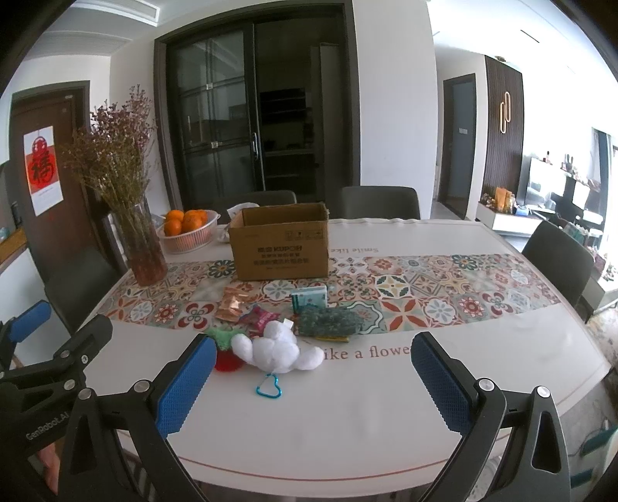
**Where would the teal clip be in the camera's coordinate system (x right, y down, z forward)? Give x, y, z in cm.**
[-8.8, 20.4, 34.2]

